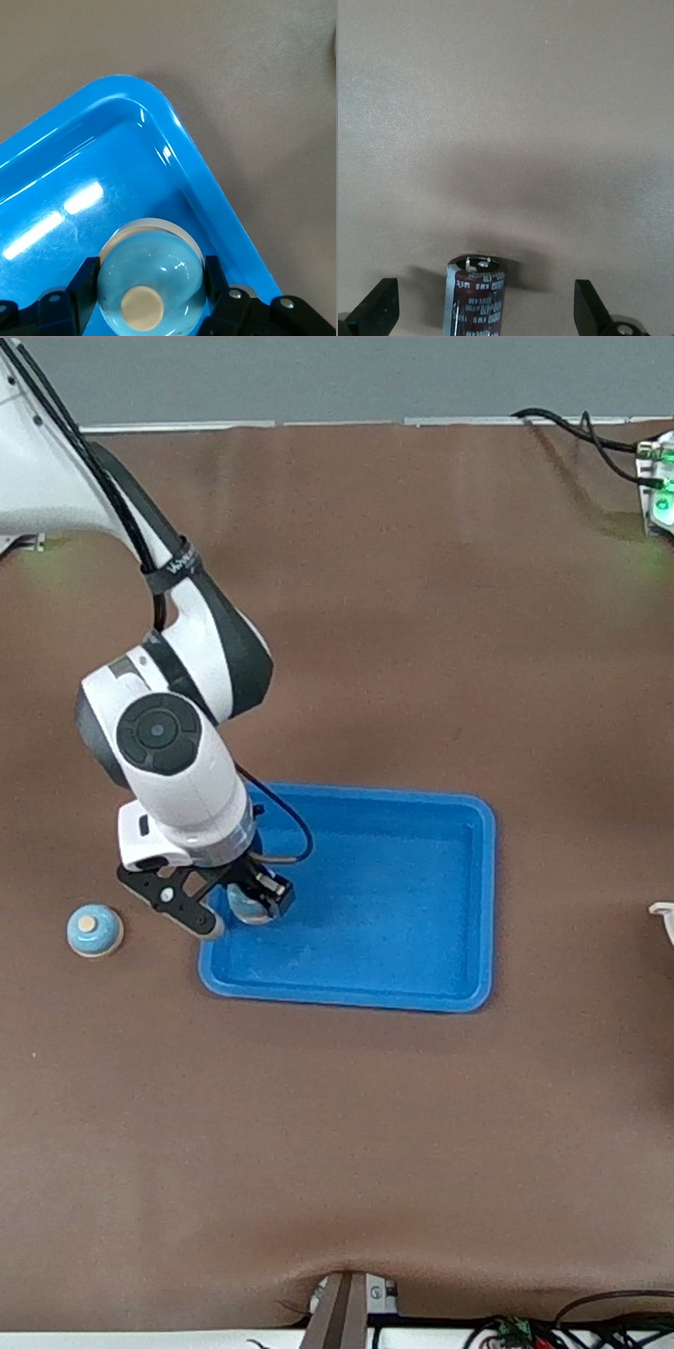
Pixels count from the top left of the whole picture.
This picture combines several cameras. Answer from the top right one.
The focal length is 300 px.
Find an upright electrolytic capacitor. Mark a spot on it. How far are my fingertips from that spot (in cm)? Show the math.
Where the fingertips would meet: pixel (486, 295), depth ≈ 16.4 cm
Upright electrolytic capacitor: pixel (475, 308), depth ≈ 13.7 cm
Ahead = object depth − fingertip depth = 13.7 − 16.4 = -2.7 cm
Right of the fingertips ≈ -0.3 cm
Down from the fingertips ≈ -0.5 cm
Straight-line distance = √(ahead² + right² + down²) = √((-2.7)² + (-0.3)² + (-0.5)²) = 2.8 cm
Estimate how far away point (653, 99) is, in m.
0.16
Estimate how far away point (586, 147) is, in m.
0.16
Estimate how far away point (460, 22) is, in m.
0.15
